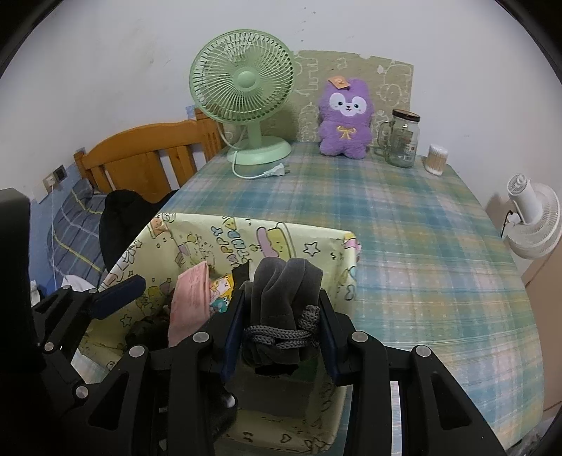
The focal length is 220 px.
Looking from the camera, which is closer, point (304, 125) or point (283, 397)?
point (283, 397)

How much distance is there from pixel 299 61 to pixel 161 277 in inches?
22.79

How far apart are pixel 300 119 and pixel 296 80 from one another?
0.384 feet

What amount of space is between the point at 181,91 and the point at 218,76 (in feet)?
1.081

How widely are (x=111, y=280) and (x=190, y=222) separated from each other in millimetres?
93

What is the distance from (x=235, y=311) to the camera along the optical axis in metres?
0.094

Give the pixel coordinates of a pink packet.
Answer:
[190, 298]

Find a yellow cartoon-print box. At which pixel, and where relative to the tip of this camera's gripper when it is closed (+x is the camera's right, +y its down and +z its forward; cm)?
[197, 239], offset (-8.2, -3.9, 7.4)

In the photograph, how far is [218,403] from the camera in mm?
69

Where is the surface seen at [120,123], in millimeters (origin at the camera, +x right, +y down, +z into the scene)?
(-642, -478, 597)

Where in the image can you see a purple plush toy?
(346, 118)

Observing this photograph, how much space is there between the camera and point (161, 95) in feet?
1.710

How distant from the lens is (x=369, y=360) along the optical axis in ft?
0.201

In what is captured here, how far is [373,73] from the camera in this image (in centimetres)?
39.3

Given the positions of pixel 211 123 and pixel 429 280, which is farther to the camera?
pixel 211 123

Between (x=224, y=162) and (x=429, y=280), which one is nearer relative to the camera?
(x=429, y=280)

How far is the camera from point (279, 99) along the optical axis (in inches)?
14.89

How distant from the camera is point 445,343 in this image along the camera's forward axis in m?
0.166

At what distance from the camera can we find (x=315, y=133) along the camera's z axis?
55.9 centimetres

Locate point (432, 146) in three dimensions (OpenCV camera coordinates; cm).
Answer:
(38.3, -23.8, 40.2)
